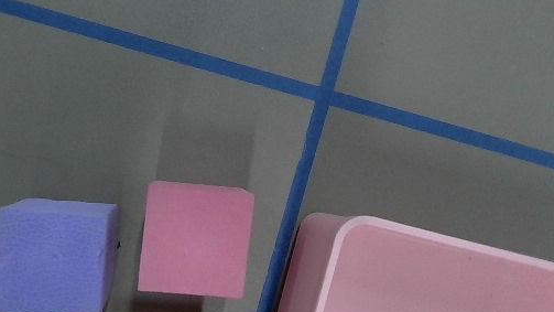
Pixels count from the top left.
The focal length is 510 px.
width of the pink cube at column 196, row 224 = 6 cm
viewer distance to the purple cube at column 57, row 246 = 28 cm
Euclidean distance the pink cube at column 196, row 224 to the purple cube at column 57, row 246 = 8 cm
